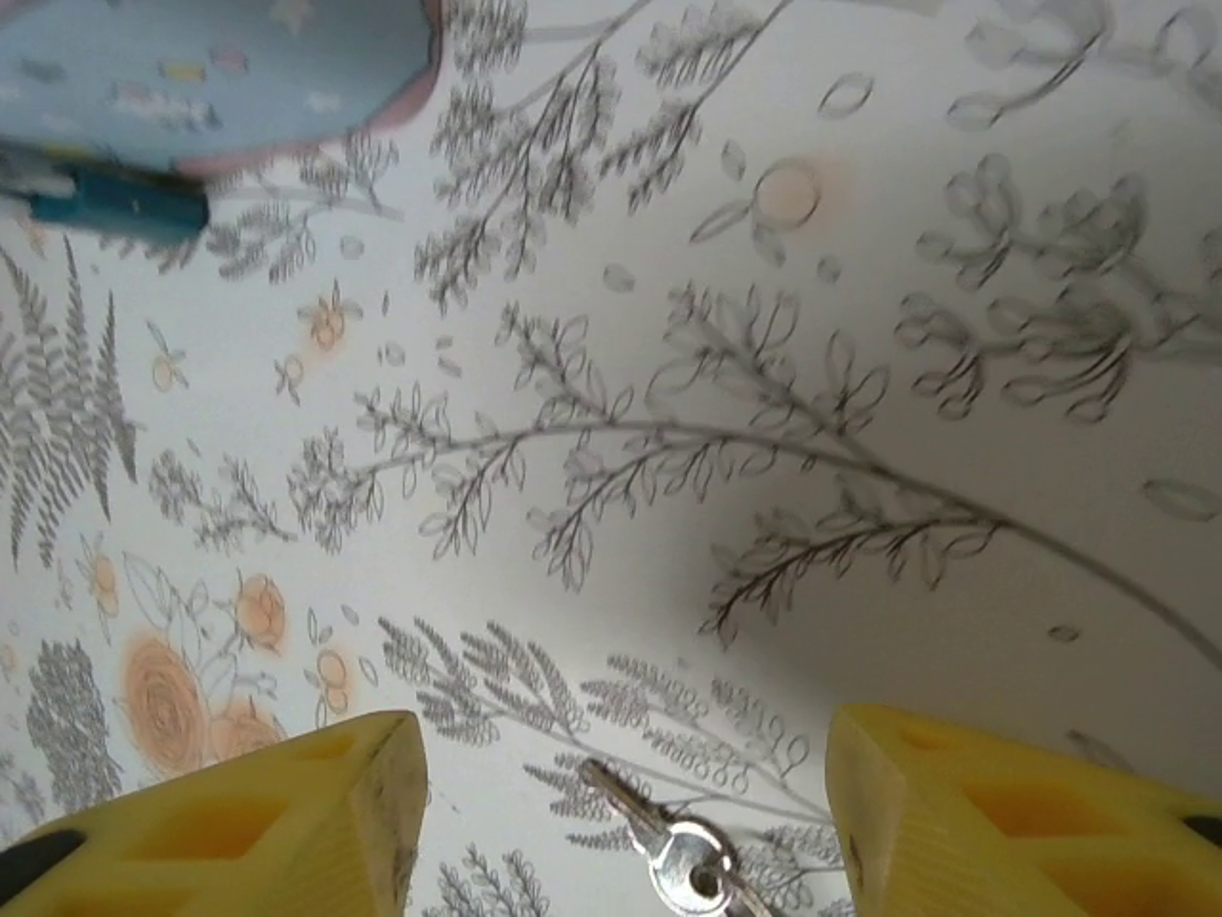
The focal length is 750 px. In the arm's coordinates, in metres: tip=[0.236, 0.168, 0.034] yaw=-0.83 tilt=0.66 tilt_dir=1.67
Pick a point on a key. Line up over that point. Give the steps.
Key: pixel (659, 841)
Going straight down, the gripper lands at: (705, 684)
Error right in the image ≈ -0.009 m
Error up in the image ≈ -0.027 m
Image right, in the arm's axes = (cos(yaw), sin(yaw)) = (cos(-0.83), sin(-0.83)) = (0.675, -0.738)
Image up, in the arm's axes = (-sin(yaw), cos(yaw)) = (0.738, 0.675)
Move = error right * image right + error up * image up = -0.009 * (0.675, -0.738) + (-0.027) * (0.738, 0.675) = (-0.026, -0.012) m
Target = tip + move = (0.236, 0.168) + (-0.026, -0.012) = (0.210, 0.156) m
Length of the move = sqrt((-0.026)^2 + (-0.012)^2) = 0.029 m
Lined up before moving (within 0.02 m)? 0.029 >= 0.02, so no
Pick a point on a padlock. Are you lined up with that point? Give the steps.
Padlock: pixel (115, 201)
Going straight down, the gripper lands at: (705, 684)
Error right in the image ≈ -0.124 m
Error up in the image ≈ 0.087 m
Image right, in the arm's axes = (cos(yaw), sin(yaw)) = (cos(-0.83), sin(-0.83)) = (0.675, -0.738)
Image up, in the arm's axes = (-sin(yaw), cos(yaw)) = (0.738, 0.675)
Move = error right * image right + error up * image up = -0.124 * (0.675, -0.738) + 0.087 * (0.738, 0.675) = (-0.019, 0.150) m
Target = tip + move = (0.236, 0.168) + (-0.019, 0.150) = (0.217, 0.318) m
Length of the move = sqrt((-0.019)^2 + 0.150^2) = 0.151 m
Lined up (within 0.02 m)? 0.151 >= 0.02, so no
